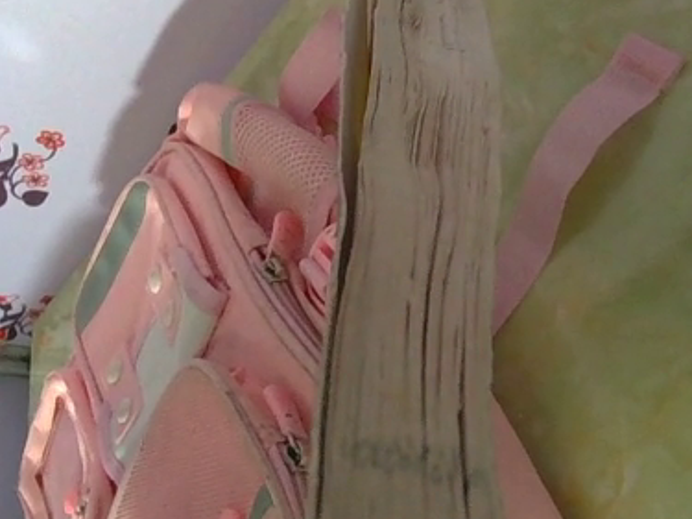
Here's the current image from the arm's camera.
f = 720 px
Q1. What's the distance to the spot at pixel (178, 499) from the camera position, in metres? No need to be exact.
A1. 0.30 m

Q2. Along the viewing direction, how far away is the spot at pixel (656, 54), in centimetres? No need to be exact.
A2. 25 cm

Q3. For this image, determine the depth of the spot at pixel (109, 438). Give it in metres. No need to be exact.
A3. 0.38 m

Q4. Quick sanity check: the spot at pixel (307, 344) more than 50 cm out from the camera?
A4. No

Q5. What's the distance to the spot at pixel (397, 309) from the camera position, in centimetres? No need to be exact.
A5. 8 cm

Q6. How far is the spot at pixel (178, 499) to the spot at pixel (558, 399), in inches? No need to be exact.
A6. 6 in

